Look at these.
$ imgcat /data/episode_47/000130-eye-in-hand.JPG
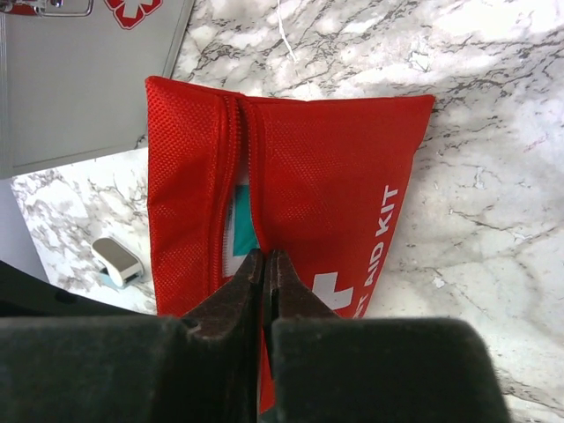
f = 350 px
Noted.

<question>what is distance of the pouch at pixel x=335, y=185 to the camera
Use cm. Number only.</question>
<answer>14.3</answer>
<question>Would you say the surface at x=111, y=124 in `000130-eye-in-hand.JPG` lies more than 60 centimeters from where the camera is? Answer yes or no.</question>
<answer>No</answer>
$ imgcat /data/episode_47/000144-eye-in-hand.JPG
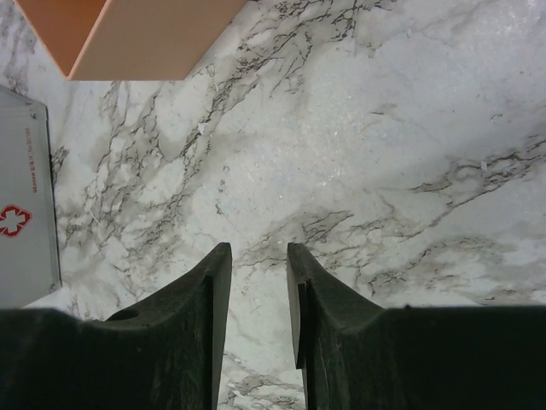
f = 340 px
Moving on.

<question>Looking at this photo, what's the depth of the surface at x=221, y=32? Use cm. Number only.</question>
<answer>22.4</answer>
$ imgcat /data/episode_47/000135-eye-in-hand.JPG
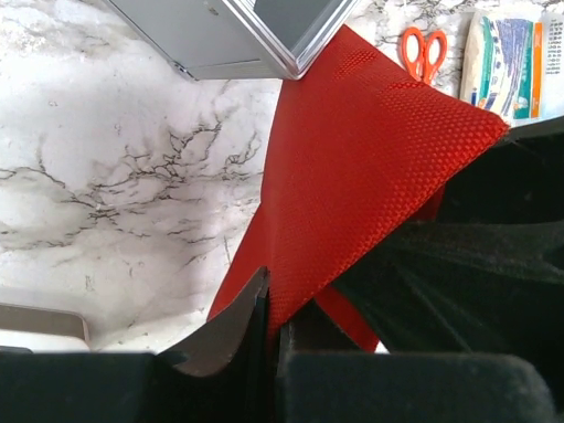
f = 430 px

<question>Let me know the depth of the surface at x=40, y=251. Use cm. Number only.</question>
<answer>22.6</answer>
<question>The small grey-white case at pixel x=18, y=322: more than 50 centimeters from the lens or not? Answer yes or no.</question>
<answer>No</answer>
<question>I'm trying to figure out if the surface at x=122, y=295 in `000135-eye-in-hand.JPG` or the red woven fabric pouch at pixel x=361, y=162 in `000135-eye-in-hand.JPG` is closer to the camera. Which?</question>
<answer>red woven fabric pouch at pixel x=361, y=162 in `000135-eye-in-hand.JPG`</answer>
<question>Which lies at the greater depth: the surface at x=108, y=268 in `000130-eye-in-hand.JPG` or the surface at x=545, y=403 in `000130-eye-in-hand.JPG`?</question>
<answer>surface at x=108, y=268 in `000130-eye-in-hand.JPG`</answer>
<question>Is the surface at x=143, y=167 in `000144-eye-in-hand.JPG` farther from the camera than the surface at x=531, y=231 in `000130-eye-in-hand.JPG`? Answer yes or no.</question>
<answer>Yes</answer>
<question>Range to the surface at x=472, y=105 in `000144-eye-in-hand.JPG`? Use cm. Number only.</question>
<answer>16.9</answer>
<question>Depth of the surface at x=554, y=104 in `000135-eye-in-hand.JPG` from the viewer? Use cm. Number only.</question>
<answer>40.3</answer>
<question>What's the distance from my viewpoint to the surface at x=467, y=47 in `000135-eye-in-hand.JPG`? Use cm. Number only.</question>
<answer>32.6</answer>
